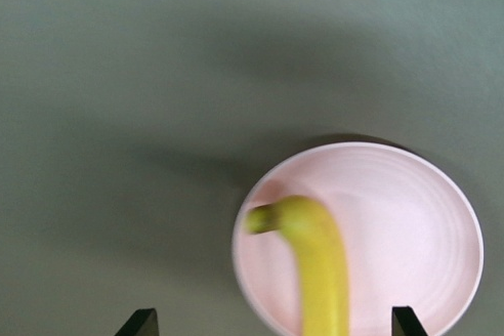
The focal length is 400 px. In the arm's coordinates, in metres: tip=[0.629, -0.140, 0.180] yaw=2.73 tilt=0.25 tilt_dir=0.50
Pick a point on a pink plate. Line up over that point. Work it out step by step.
Pink plate: pixel (412, 242)
Spot straight below the gripper: (317, 180)
Offset right in the picture: about 0.079 m
Offset up in the picture: about -0.052 m
Picture right, in the arm's axes = (cos(yaw), sin(yaw)) = (cos(2.73), sin(2.73)) = (-0.916, 0.400)
Picture up, in the arm's axes = (-sin(yaw), cos(yaw)) = (-0.400, -0.916)
Move = offset right * picture right + offset up * picture up = 0.079 * (-0.916, 0.400) + (-0.052) * (-0.400, -0.916) = (-0.052, 0.079) m
Goal = tip + move = (0.629, -0.140) + (-0.052, 0.079) = (0.577, -0.061) m
Length of the move = sqrt((-0.052)^2 + 0.079^2) = 0.095 m
Lined up already (within 0.02 m)? 0.095 >= 0.02, so no
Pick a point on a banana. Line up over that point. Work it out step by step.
Banana: pixel (325, 283)
Spot straight below the gripper: (317, 180)
Offset right in the picture: about 0.009 m
Offset up in the picture: about -0.079 m
Picture right, in the arm's axes = (cos(yaw), sin(yaw)) = (cos(2.73), sin(2.73)) = (-0.916, 0.400)
Picture up, in the arm's axes = (-sin(yaw), cos(yaw)) = (-0.400, -0.916)
Move = offset right * picture right + offset up * picture up = 0.009 * (-0.916, 0.400) + (-0.079) * (-0.400, -0.916) = (0.023, 0.076) m
Goal = tip + move = (0.629, -0.140) + (0.023, 0.076) = (0.652, -0.064) m
Length of the move = sqrt(0.023^2 + 0.076^2) = 0.079 m
Lined up already (within 0.02 m)? 0.079 >= 0.02, so no
